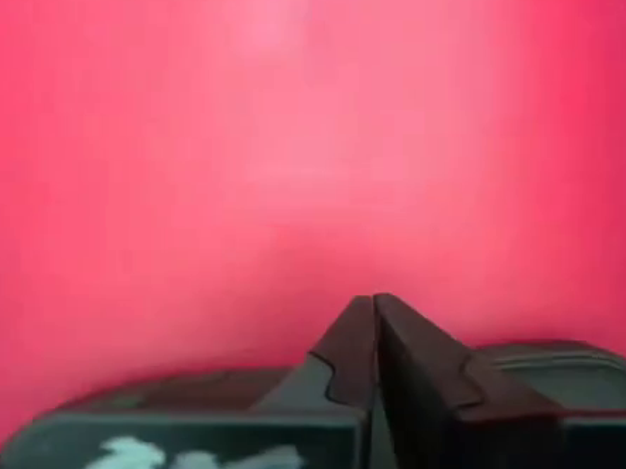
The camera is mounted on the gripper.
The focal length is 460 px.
- camera-to-spot at (x=495, y=465) distance: 5 centimetres
- estimated depth of the spot at (x=544, y=264): 19 centimetres
- the spot at (x=622, y=346)–the spot at (x=544, y=264) distance: 5 centimetres
- depth at the spot at (x=622, y=346): 18 centimetres
- farther object (the spot at (x=524, y=356) | the spot at (x=468, y=389)): The spot at (x=524, y=356)
